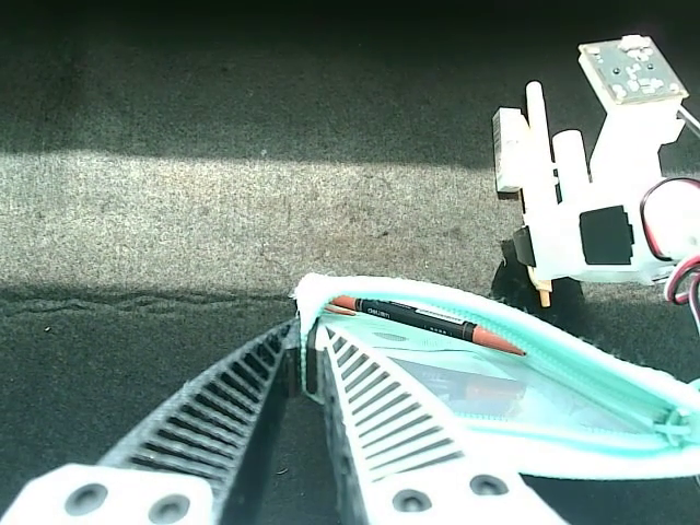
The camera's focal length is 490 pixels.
Farther one, the point at x=651, y=22 or the point at x=216, y=404?
Answer:
point at x=651, y=22
How far away from the viewer does the point at x=314, y=453 sit? (in centimetres) A rough figure will do. Digits only.
Answer:
31
distance the point at x=557, y=82 and the point at x=314, y=453
(in centimetres) A rough figure will do. Digits only.
Answer:
33
Give me the range from the camera to the point at x=432, y=68. (in centimetres) A rough figure will do. Digits only.
Answer:
38
